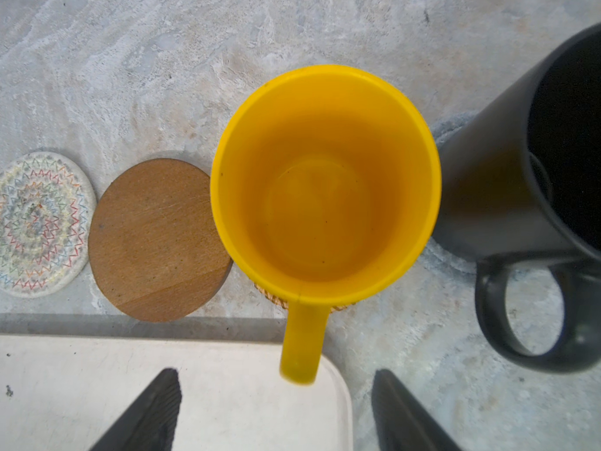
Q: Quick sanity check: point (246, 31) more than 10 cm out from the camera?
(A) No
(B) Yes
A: (B) Yes
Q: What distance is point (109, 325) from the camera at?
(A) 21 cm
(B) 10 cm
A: (A) 21 cm
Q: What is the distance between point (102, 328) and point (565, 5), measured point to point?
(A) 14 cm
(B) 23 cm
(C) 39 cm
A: (C) 39 cm
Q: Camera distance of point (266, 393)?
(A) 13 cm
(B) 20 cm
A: (B) 20 cm
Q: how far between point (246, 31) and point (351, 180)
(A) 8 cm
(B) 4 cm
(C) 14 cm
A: (C) 14 cm
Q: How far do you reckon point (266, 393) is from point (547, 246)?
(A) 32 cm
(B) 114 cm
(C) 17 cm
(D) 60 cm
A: (C) 17 cm
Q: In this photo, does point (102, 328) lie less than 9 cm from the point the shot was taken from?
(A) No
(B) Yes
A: (A) No
